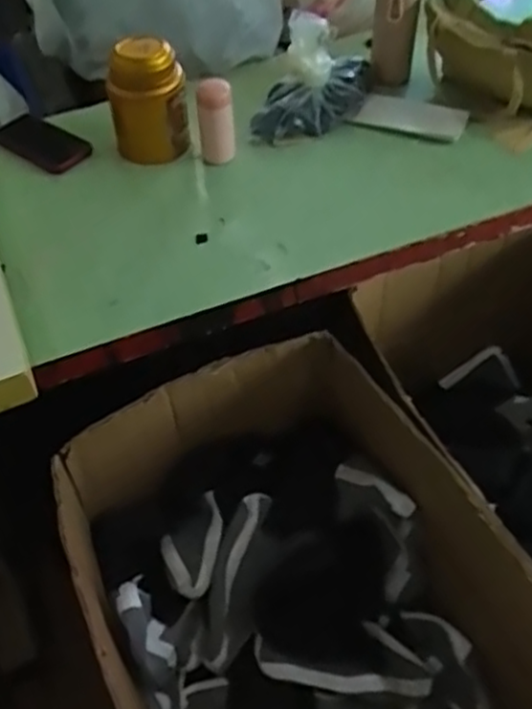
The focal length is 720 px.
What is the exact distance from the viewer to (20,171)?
109.9 cm

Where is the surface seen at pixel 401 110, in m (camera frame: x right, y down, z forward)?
(0.213, -0.386, 1.143)

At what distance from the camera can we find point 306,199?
39.97 inches

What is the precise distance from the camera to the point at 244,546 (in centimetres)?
113.0

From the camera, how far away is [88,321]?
2.967ft

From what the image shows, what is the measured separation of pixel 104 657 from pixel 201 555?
32.9cm

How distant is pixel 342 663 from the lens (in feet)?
3.624

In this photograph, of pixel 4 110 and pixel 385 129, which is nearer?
pixel 385 129

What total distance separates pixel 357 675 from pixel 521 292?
697 millimetres

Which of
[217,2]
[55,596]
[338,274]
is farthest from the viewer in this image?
[55,596]

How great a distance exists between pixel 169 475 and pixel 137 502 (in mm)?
67

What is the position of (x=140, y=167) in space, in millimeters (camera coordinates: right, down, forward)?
(-196, -290, 1100)

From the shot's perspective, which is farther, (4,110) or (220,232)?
(4,110)

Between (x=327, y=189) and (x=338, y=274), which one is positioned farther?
(x=327, y=189)

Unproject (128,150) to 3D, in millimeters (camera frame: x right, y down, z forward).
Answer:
(-212, -315, 1090)

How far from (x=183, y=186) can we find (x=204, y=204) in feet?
0.157

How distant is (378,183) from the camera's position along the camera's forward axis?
1.030 m

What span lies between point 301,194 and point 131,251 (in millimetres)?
257

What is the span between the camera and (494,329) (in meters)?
1.379

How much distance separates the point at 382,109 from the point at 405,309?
1.159 ft

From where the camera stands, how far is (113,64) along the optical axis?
1006mm

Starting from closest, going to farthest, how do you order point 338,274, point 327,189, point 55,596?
point 338,274, point 327,189, point 55,596

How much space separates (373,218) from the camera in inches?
39.33
